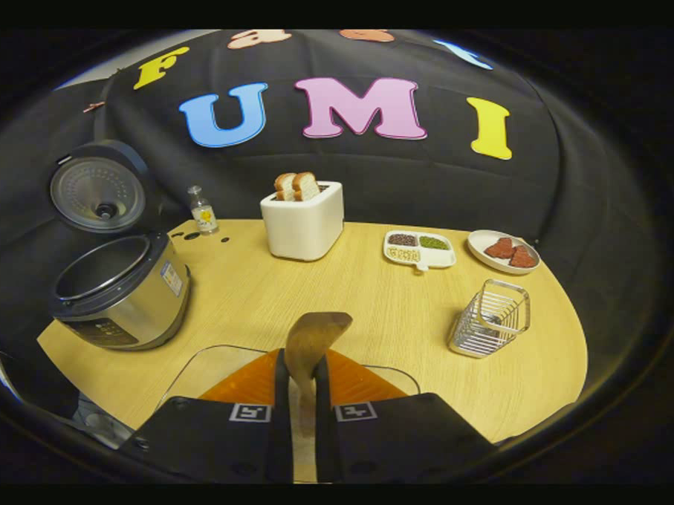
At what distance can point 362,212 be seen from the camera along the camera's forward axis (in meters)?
0.717

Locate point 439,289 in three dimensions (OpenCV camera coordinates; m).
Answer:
(0.192, 0.070, 0.375)

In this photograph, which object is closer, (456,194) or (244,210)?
(456,194)

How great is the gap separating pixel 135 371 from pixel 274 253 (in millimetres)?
397

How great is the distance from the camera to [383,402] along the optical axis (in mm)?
68

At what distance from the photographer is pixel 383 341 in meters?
0.281

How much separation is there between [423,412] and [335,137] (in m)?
0.687

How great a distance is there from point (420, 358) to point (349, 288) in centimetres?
18.7

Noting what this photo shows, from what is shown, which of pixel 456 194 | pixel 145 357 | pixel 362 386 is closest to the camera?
pixel 362 386

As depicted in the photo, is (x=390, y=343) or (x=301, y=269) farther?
(x=301, y=269)

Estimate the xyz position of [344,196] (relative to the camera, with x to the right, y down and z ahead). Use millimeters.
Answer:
(28, -201, 693)

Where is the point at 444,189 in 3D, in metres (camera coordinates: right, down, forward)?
(0.344, -0.232, 0.613)

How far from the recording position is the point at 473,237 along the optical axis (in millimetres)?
532

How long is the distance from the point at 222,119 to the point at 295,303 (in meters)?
0.712

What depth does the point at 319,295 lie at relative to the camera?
0.371 meters

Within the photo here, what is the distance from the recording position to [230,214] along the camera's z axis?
2.639 feet

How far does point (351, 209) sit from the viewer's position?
716 mm

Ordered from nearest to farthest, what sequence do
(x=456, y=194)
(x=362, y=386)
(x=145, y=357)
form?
(x=362, y=386)
(x=145, y=357)
(x=456, y=194)

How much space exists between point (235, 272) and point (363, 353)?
0.325 metres

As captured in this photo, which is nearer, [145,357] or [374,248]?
[145,357]

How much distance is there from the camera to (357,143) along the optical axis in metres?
0.578

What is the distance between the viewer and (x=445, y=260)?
17.61 inches

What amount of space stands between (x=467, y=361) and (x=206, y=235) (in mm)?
762
